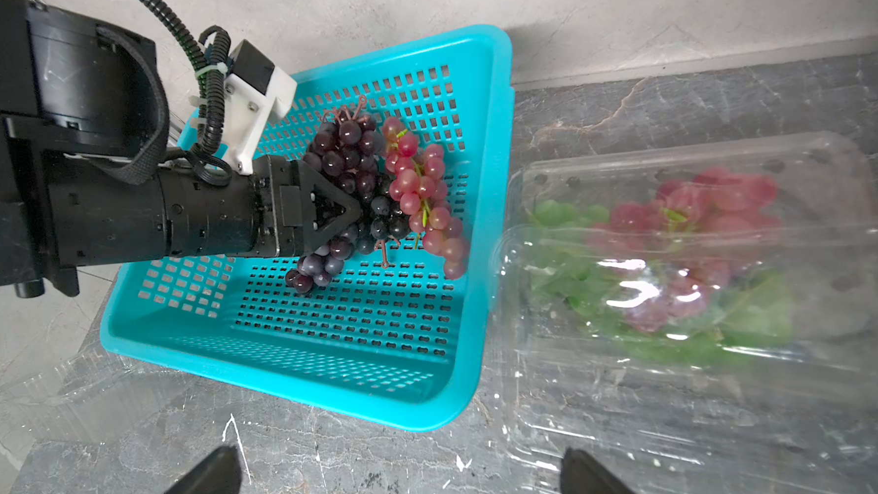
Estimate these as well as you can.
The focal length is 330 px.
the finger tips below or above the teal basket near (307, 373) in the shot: Below.
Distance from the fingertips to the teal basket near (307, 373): 14.0 cm.
